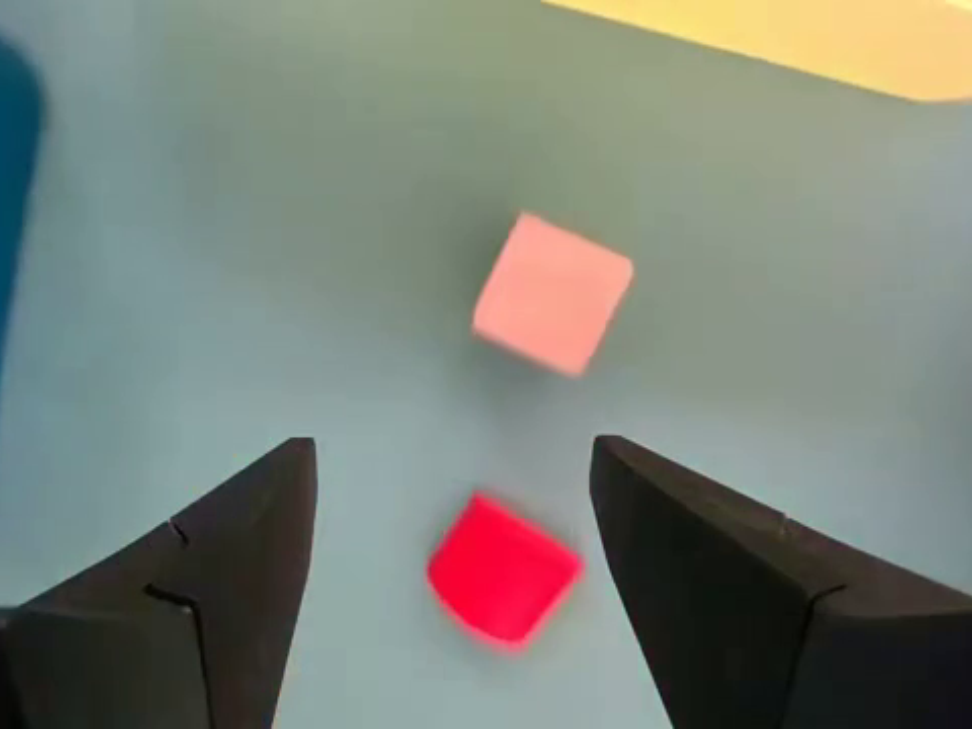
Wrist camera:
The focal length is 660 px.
L/R offset from the fingertips to the pale pink cube at 561,280 ... right by 2.7 centimeters
the red bar block at 503,570 vert. offset from the gripper axis, wrist cam ... down by 7.0 centimeters
range to the red bar block at 503,570 ... 19.5 centimeters
forward end effector travel left to the pale pink cube at 561,280 ... 6.2 centimeters
